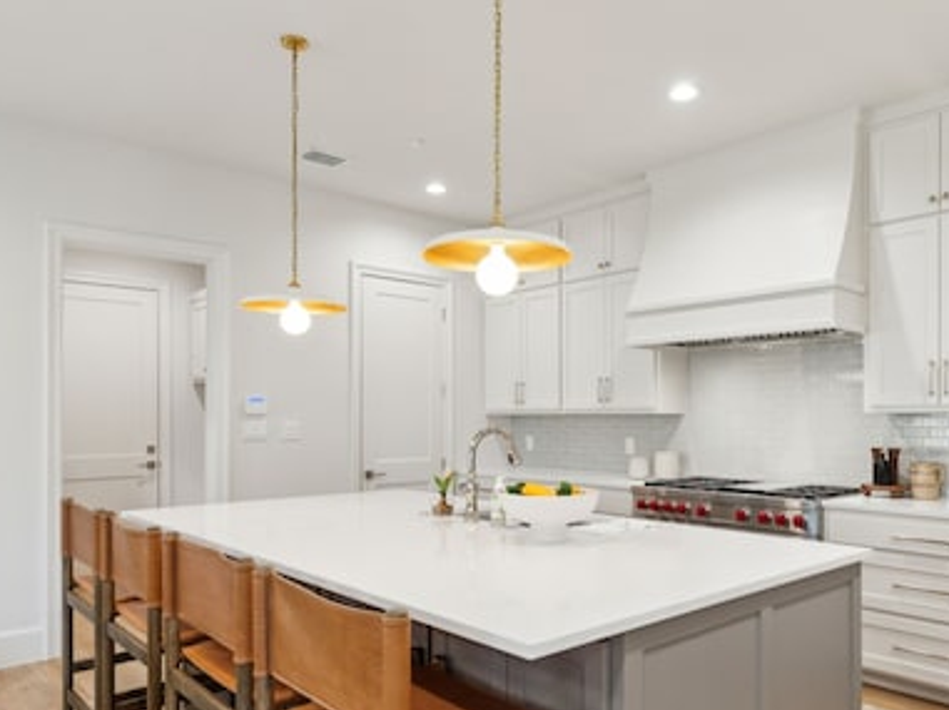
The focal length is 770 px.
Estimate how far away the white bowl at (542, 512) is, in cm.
226.9
